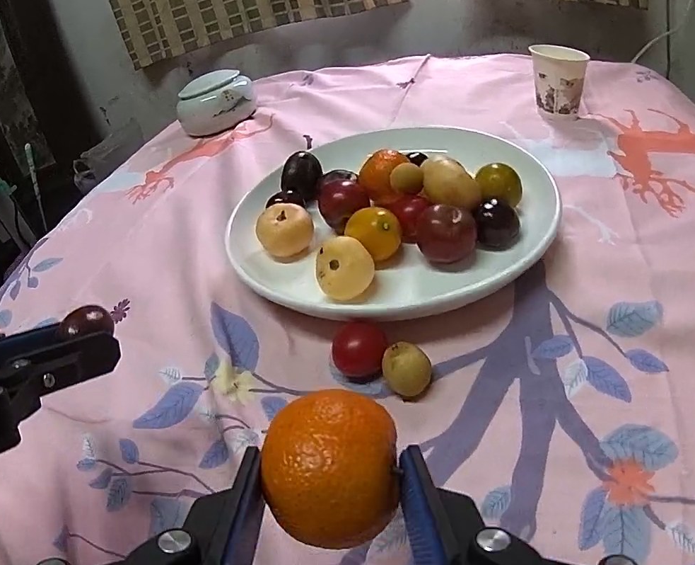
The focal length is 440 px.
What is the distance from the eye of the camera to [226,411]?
236mm

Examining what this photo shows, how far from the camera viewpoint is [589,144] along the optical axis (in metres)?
0.39

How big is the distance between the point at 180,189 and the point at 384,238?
341 millimetres

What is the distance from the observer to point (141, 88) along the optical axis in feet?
4.61

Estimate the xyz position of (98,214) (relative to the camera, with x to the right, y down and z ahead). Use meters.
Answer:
(-0.343, -0.106, 0.532)

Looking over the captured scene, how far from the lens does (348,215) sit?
0.32 m

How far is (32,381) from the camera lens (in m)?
0.12

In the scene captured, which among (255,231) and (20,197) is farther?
(20,197)

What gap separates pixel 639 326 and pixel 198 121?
66.0cm

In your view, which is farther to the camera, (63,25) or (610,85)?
(63,25)

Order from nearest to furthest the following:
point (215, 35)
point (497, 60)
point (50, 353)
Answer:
1. point (50, 353)
2. point (497, 60)
3. point (215, 35)

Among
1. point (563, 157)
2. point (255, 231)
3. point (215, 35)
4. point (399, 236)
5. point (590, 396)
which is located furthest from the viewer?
point (215, 35)

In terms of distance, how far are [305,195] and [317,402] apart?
0.901 feet

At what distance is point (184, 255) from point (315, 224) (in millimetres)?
128

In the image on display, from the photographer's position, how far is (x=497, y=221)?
28.2cm

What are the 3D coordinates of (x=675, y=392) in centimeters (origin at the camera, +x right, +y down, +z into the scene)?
(18.1, 5.2, 18.3)

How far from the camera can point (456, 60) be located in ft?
2.22

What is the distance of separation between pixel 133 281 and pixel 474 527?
0.39 m

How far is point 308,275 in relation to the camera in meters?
0.31

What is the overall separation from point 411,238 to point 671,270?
19.2 centimetres

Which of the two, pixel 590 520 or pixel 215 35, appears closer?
pixel 590 520

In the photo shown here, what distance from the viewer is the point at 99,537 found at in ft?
0.61

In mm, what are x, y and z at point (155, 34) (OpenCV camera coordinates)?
(-628, -869, 1202)
